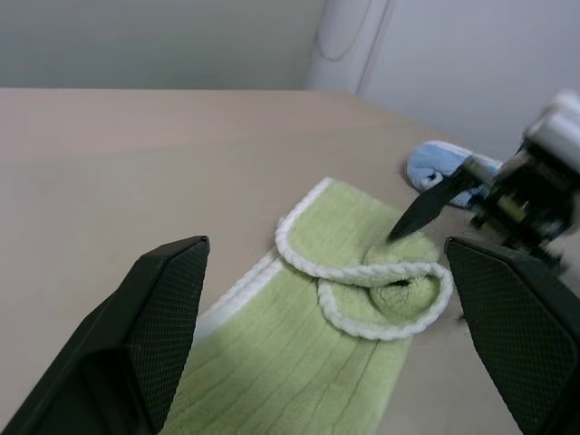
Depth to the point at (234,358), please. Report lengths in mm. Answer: 188 millimetres
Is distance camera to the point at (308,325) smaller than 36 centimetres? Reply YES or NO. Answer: YES
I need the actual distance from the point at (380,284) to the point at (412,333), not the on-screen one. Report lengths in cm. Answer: 3.7 centimetres
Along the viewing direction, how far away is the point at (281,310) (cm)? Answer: 22.5 centimetres
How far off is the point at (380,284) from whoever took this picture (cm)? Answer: 24.3 centimetres
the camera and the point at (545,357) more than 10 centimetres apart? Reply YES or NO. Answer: NO
